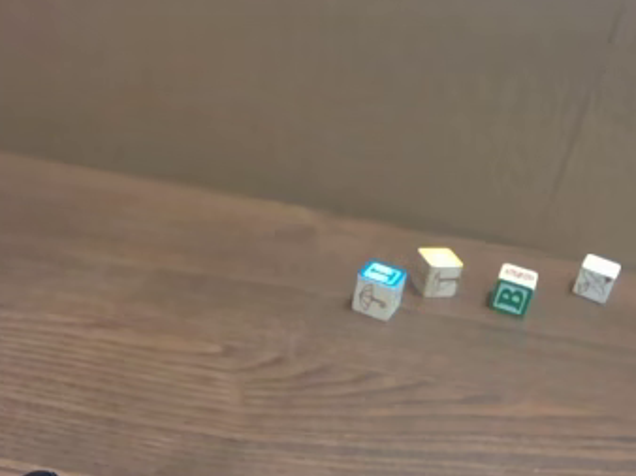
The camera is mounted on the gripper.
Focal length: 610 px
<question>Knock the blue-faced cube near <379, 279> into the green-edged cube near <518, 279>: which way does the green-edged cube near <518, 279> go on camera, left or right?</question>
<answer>right</answer>
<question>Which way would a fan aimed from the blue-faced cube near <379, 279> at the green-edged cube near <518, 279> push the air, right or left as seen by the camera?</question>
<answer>right</answer>
